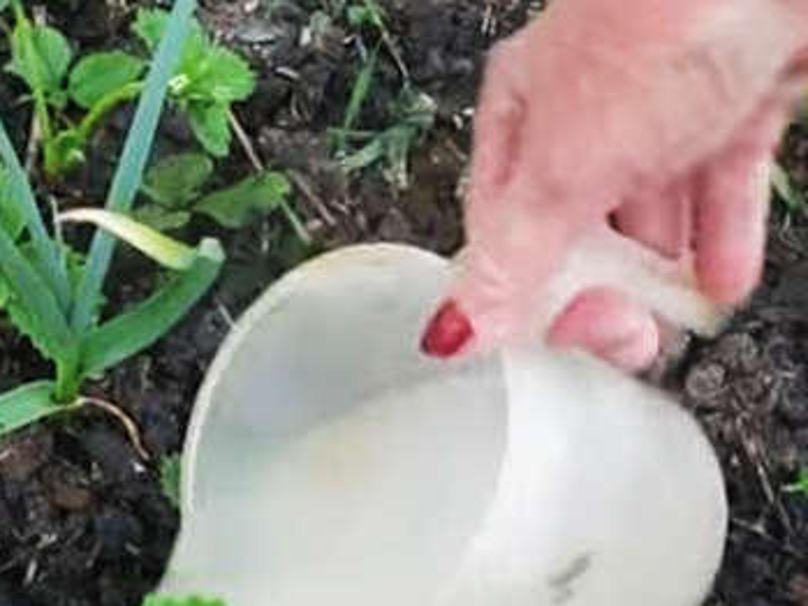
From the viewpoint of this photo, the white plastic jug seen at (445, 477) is 116.2 cm away.
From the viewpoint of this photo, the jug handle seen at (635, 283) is 107.7 cm away.
